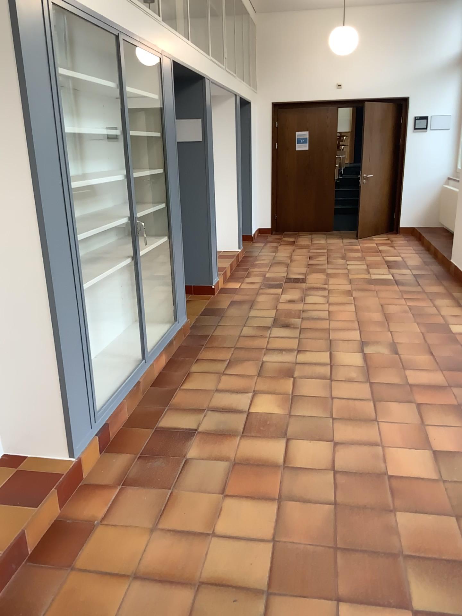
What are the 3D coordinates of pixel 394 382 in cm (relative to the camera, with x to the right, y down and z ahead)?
(109, 54, 339)

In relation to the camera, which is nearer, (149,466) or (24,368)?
(24,368)

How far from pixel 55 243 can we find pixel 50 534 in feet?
4.02

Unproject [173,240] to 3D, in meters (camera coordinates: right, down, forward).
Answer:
(-0.44, -0.47, 3.96)

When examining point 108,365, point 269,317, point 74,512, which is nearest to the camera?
point 74,512

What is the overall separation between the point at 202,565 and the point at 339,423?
4.08 feet

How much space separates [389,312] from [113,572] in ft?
11.6

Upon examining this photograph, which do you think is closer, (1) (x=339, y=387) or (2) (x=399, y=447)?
(2) (x=399, y=447)

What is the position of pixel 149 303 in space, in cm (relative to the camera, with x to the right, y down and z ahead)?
(-63, 2, 397)

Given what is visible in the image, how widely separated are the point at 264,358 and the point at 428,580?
210 cm

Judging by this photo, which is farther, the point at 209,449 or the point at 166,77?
the point at 166,77

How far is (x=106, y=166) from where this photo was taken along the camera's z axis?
338cm

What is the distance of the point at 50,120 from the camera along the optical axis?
2.13 meters

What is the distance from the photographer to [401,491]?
2320 millimetres

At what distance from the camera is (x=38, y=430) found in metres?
2.44

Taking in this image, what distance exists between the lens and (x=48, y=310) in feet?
7.32

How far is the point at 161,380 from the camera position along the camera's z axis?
3502mm

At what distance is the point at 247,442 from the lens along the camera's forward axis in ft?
8.96

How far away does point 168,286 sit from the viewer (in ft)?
13.4

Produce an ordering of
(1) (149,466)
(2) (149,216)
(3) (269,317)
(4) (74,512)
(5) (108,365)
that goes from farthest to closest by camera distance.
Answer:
(3) (269,317) > (2) (149,216) > (5) (108,365) > (1) (149,466) > (4) (74,512)

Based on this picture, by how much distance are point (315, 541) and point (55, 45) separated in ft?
9.65

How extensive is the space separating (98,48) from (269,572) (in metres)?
3.08

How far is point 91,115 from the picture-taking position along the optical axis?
3.33 meters
